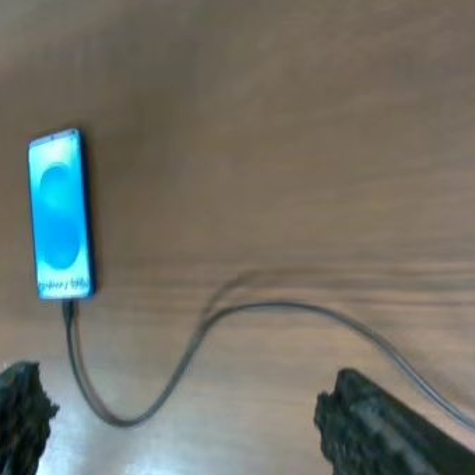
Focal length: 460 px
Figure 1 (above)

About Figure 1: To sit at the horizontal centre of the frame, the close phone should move right.
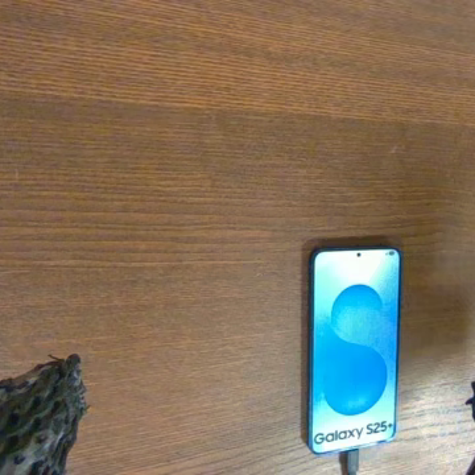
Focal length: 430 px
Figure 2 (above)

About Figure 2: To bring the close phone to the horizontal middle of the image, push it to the left.
